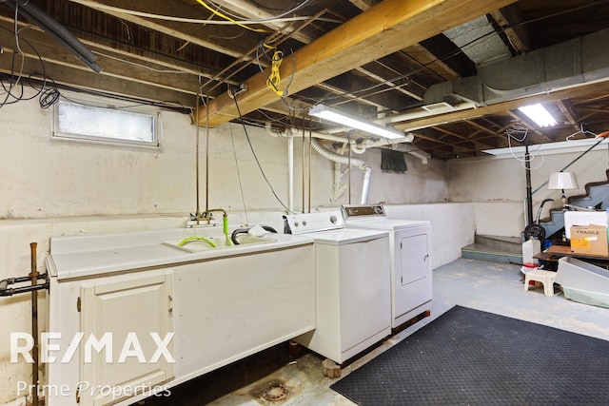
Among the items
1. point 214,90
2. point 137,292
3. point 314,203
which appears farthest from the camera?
point 314,203

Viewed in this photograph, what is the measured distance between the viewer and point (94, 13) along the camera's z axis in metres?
1.70

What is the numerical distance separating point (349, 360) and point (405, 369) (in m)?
0.41

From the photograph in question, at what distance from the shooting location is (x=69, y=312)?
1.25 meters

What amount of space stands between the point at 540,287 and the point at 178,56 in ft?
16.2

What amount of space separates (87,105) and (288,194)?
2.07 m

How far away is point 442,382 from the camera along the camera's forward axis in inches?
75.2

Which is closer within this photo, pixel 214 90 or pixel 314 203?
pixel 214 90

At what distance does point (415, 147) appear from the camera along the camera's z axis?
5176 mm

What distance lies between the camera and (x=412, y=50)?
207 centimetres

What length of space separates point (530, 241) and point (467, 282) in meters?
1.24

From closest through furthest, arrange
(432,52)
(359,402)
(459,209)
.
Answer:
(359,402)
(432,52)
(459,209)

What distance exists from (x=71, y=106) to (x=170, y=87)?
75 cm

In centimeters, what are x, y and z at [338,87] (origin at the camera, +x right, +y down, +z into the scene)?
(29, -101, 247)

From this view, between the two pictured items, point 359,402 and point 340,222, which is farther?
point 340,222

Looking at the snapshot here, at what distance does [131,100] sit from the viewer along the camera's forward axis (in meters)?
2.42

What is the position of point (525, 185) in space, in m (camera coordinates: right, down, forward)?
(4.69, -0.36, 6.01)

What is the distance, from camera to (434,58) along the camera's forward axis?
2.08m

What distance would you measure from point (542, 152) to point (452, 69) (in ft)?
16.0

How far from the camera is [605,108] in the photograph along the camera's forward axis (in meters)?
3.62

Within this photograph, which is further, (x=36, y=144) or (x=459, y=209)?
(x=459, y=209)

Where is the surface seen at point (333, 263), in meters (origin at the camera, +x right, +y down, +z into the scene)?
(0.21, 0.44, 2.06)

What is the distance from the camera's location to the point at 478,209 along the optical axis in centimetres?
653
